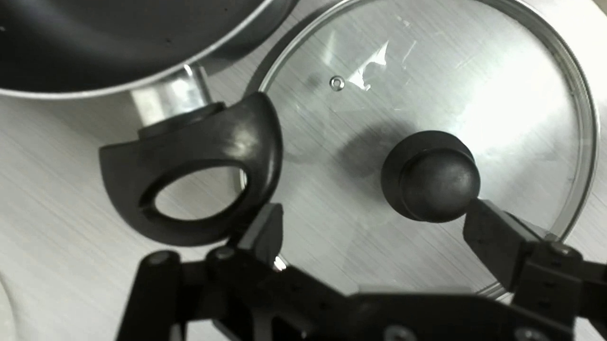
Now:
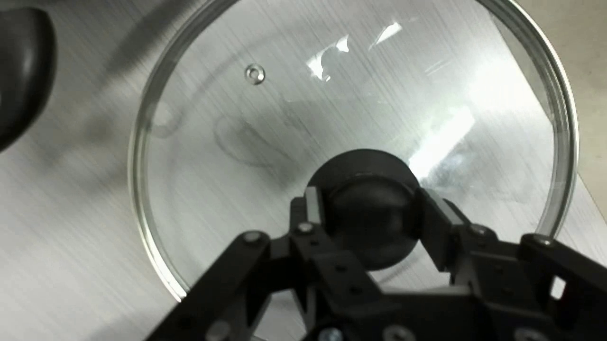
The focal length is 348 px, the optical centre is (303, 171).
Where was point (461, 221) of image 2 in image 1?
on the gripper
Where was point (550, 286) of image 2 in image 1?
on the gripper
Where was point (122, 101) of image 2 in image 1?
hidden
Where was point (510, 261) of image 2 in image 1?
on the gripper
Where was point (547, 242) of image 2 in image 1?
on the gripper
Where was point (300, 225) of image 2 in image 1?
on the gripper
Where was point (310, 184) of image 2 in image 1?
moved
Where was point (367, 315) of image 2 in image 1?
on the gripper
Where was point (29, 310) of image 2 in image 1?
out of view
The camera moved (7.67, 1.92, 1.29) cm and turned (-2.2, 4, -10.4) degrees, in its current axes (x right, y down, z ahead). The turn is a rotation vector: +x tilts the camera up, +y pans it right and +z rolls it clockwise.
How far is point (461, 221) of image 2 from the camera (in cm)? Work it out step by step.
Same point in image 1: it moves with the camera, so can't triangulate
Depth by eye ≈ 13.4 cm
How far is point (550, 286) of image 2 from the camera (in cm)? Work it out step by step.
Same point in image 1: it moves with the camera, so can't triangulate
Depth by eye ≈ 11.7 cm
